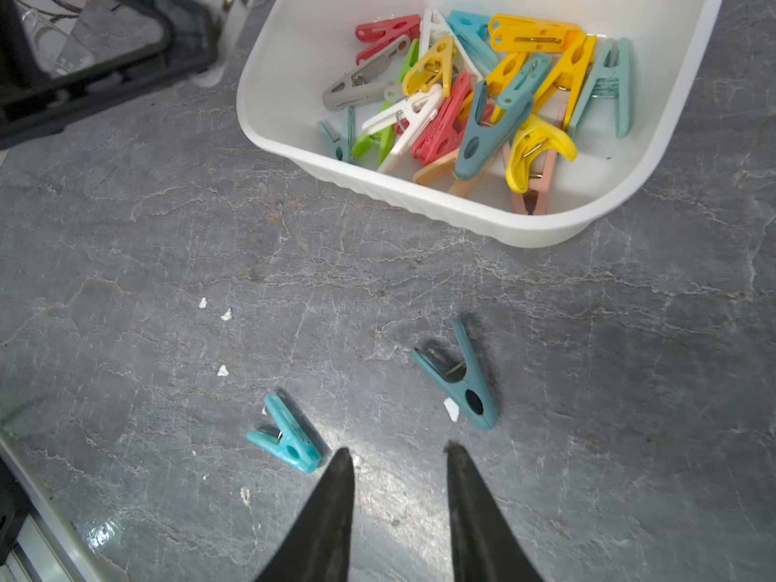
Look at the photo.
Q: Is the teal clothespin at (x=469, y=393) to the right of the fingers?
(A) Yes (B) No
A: (A)
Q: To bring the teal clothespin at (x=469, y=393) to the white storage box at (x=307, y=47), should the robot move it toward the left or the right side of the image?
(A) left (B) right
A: (A)
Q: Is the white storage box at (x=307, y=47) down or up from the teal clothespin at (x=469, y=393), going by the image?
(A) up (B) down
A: (A)
